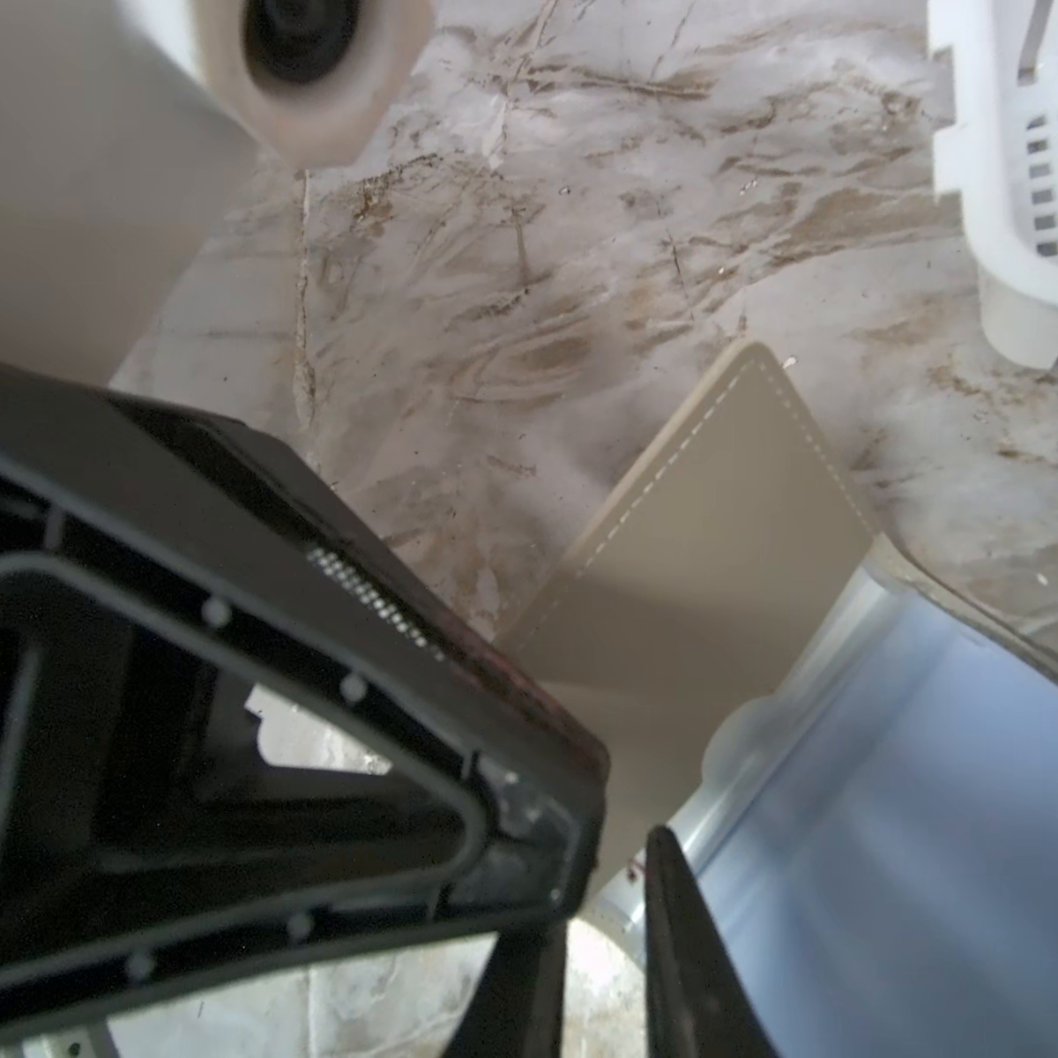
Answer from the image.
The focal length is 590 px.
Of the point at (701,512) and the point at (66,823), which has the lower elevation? the point at (701,512)
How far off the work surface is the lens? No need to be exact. 15 cm
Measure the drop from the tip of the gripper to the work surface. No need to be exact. 5 cm
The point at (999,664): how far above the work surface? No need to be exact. 0 cm
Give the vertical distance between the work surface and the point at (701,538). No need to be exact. 5 cm
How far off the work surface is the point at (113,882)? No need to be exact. 10 cm
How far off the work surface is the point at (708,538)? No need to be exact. 5 cm
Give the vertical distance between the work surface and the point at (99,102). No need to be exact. 12 cm
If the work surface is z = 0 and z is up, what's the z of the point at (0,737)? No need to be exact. 11 cm
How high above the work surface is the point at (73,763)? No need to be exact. 10 cm
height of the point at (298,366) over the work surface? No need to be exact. 0 cm
